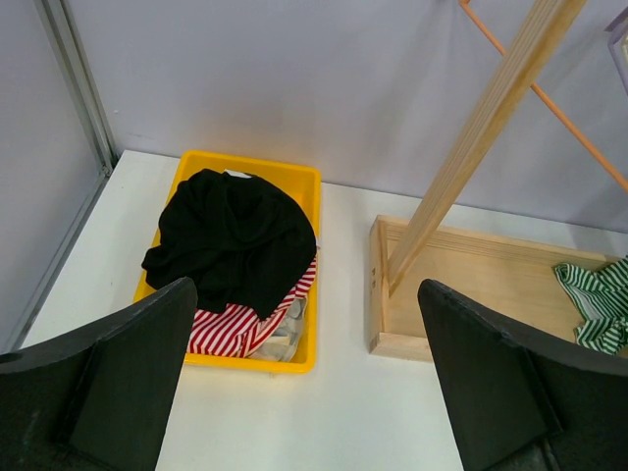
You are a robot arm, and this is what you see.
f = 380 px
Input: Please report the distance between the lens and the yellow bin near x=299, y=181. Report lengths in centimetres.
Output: 71.4 centimetres
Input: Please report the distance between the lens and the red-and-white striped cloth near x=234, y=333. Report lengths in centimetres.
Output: 46.6 centimetres
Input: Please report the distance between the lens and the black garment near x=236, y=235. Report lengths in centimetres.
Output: 44.6 centimetres
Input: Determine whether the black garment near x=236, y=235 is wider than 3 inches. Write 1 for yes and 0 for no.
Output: 1
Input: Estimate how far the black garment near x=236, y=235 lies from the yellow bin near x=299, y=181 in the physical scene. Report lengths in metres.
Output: 0.295 metres
